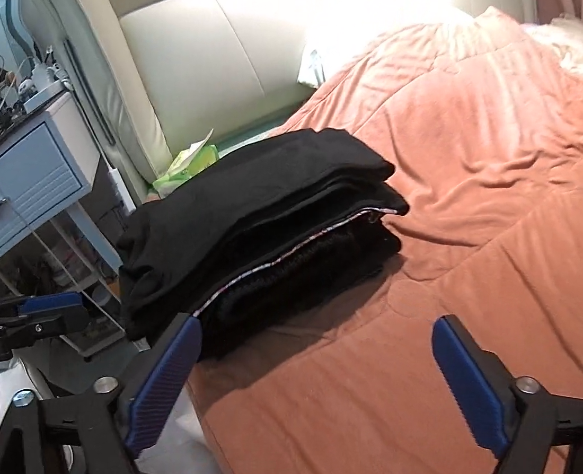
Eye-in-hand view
Q1. How distant is point (181, 358) from point (450, 327) (cm)? A rough figure will do. Tell me briefly.
A1. About 9 cm.

Q2. how far away is point (372, 360) from the bed located at (557, 242)
(Unit: cm) A rough figure will do. Tell me briefly.
A2. ~29 cm

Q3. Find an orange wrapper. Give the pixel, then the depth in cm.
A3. I don't see any orange wrapper in this image.

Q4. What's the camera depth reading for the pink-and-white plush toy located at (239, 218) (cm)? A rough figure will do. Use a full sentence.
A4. I can't answer that: there isn't a pink-and-white plush toy in the photo.

